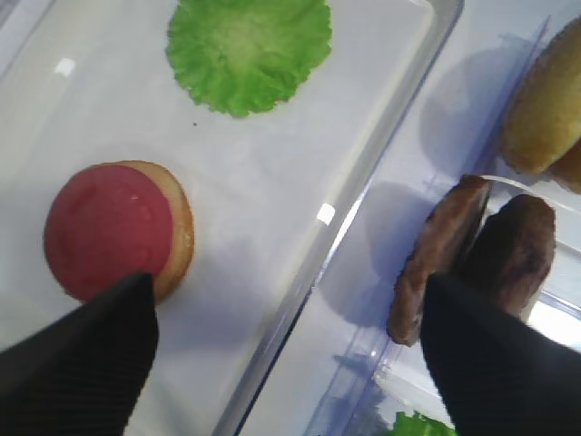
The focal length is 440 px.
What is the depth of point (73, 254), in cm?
27.4
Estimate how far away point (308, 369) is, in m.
0.276
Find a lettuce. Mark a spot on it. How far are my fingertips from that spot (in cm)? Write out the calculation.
Where the fingertips would meet: pixel (292, 326), depth ≈ 11.9 cm
Lettuce: pixel (241, 54), depth ≈ 31.3 cm
Ahead = object depth - fingertip depth = 31.3 - 11.9 = 19.4 cm
Right of the fingertips ≈ -3.7 cm
Down from the fingertips ≈ -13.8 cm
Distance = sqrt(ahead^2 + right^2 + down^2) = sqrt(19.4^2 + (-3.7)^2 + (-13.8)^2) = 24.1 cm
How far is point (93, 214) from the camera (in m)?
0.277
